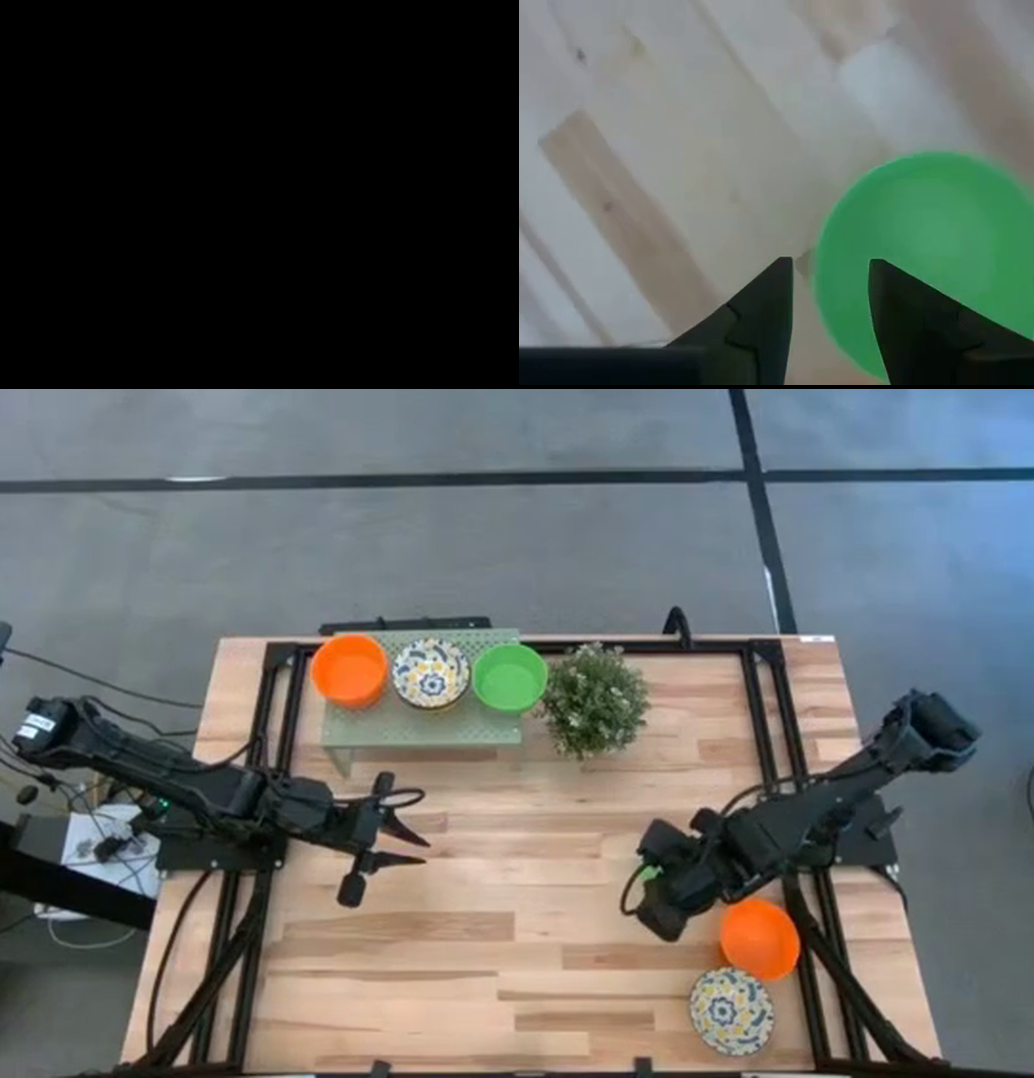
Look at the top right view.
**Question:** Should the hand be moved left or right to match up with the green bowl at column 938, row 264?
**Answer:** Right.

**Question:** How far forward is the green bowl at column 938, row 264, measured from the fingertips along where the gripper points?
**Answer:** 8.8 cm.

